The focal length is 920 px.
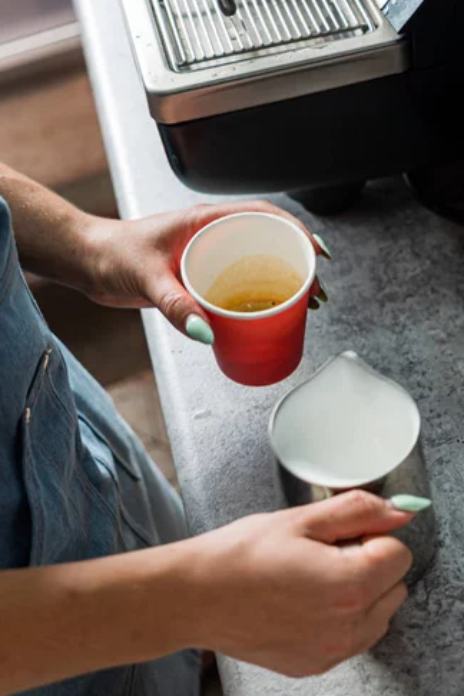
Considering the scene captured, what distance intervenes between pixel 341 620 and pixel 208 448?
240 mm

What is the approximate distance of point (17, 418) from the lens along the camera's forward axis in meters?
0.69

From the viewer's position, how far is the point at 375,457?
0.60 m

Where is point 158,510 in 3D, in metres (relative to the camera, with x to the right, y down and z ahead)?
(-0.09, 0.20, 1.13)

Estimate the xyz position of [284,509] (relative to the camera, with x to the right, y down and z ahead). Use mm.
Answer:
(36, 111, 634)

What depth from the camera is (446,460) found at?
28.8 inches

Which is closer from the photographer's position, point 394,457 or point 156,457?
point 394,457

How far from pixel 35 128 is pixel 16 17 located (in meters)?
0.28

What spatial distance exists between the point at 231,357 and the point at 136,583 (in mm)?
208

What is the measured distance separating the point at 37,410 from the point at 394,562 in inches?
12.0

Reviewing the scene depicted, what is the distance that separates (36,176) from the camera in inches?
87.6

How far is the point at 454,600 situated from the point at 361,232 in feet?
1.32

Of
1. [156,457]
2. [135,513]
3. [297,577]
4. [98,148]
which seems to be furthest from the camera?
[98,148]

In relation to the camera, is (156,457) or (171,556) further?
(156,457)

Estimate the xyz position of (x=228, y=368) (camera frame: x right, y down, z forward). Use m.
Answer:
(0.00, 0.02, 0.75)

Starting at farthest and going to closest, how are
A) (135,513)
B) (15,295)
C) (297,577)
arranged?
1. (135,513)
2. (15,295)
3. (297,577)

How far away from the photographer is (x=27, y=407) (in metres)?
0.70

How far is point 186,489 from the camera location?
0.76m

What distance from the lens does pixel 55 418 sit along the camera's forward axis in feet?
2.46

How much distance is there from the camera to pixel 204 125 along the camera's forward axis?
80cm

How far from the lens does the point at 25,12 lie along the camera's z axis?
218 centimetres

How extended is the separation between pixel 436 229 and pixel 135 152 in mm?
355

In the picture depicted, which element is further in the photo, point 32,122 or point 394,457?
point 32,122
